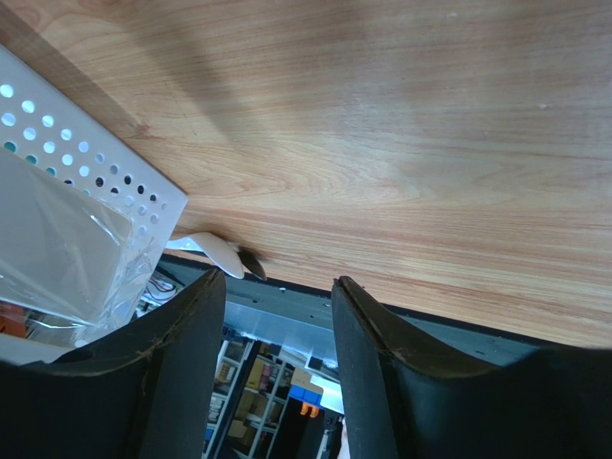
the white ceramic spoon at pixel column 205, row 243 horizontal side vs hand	Left.
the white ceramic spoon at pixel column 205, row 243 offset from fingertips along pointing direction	3.6in.
